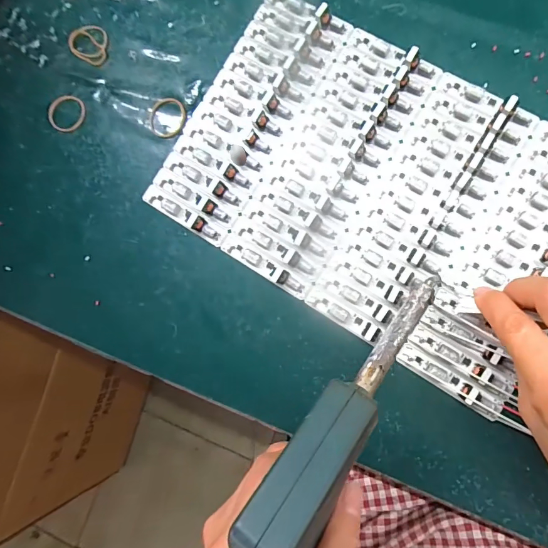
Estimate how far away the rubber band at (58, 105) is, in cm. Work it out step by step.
Opposite edges: (47, 114), (86, 114)
Actual size ≈ 3.2 cm
Apparent size = 86 - 47 = 39 px
Focal length ≈ 390 px
Distance = focal length × actual size / apparent size = 390 × 3.2 / 39 = 32.0 cm
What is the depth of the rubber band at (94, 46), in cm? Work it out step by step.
Opposite edges: (93, 25), (93, 66)
Actual size ≈ 3.4 cm
Apparent size = 66 - 25 = 41 px
Distance = focal length × actual size / apparent size = 390 × 3.4 / 41 = 32.3 cm
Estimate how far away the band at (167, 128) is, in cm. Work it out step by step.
Opposite edges: (168, 97), (168, 139)
Actual size ≈ 3.3 cm
Apparent size = 139 - 97 = 42 px
Distance = focal length × actual size / apparent size = 390 × 3.3 / 42 = 30.6 cm
